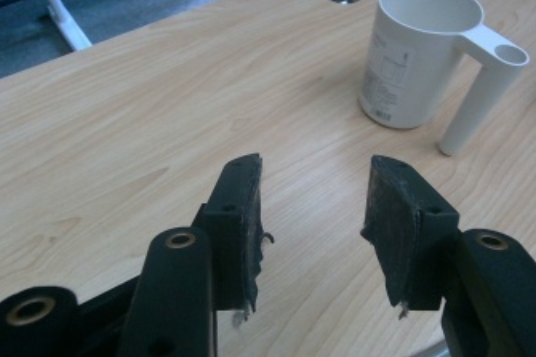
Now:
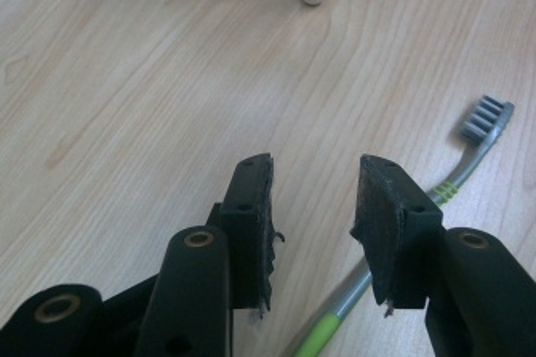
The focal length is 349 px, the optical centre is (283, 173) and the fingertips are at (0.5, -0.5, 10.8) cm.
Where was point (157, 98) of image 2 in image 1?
[325, 174]
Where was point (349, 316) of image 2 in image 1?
out of view
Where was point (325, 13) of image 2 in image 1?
[453, 163]
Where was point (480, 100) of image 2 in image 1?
out of view
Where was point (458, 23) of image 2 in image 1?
out of view
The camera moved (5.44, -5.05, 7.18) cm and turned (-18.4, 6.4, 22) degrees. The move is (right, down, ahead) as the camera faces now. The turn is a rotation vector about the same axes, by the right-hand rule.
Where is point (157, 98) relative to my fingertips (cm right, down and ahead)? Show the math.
In image 1: (325, 174)
Lens distortion: small
Without the rotation = (325, 174) rotated by (18.4, -6.4, -22) degrees = (263, 52)
Shift in x = 263 - 157 = 106 px
Pixels from centre = 263 - 283 = -20 px
Depth = (focal length * move right - pixels from centre * move ahead) / shift = (349 * 5.44 - (-20) * 7.18) / 106 = (1898.56 - (-143.6)) / 106 = 2042.16 / 106 = 19.3 cm
Right of the camera = (x - centre x) * depth / focal length = (157 - 283) * 19.3 / 349 = -7.0 cm
Down from the camera = (y - centre y) * depth / focal length = (98 - 173) * 19.3 / 349 = -4.1 cm
Offset = (right, down, depth) - fingertips = (-7.0, -4.1, 19.3) - (0.5, -0.5, 10.8) = (-7.5, -3.6, 8.5) cm
Between the fingers? no
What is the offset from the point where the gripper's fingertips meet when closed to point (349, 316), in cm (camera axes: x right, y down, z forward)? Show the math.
In image 1: out of view, so can't triangulate
Depth: about 15.5 cm
Right of the camera = (x - centre x) * depth / focal length = (349 - 283) * 15.5 / 349 = 2.9 cm
Down from the camera = (y - centre y) * depth / focal length = (316 - 173) * 15.5 / 349 = 6.4 cm
Offset = (right, down, depth) - fingertips = (2.9, 6.4, 15.5) - (0.5, -0.5, 10.8) = (2.4, 6.9, 4.7) cm
Between the fingers? no
